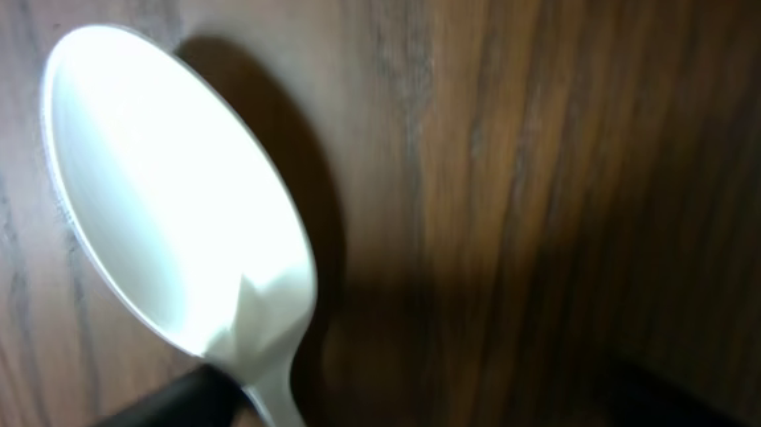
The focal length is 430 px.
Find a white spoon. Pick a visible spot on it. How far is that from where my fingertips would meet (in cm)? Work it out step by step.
Where the fingertips would meet: pixel (411, 382), depth ≈ 9.5 cm
White spoon: pixel (179, 205), depth ≈ 8.0 cm
Ahead = object depth − fingertip depth = 8.0 − 9.5 = -1.5 cm
Right of the fingertips ≈ -4.3 cm
Down from the fingertips ≈ -3.8 cm
Total distance = √(ahead² + right² + down²) = √((-1.5)² + (-4.3)² + (-3.8)²) = 5.9 cm
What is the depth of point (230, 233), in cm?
8.3
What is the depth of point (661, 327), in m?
0.09
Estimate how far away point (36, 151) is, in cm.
8.0
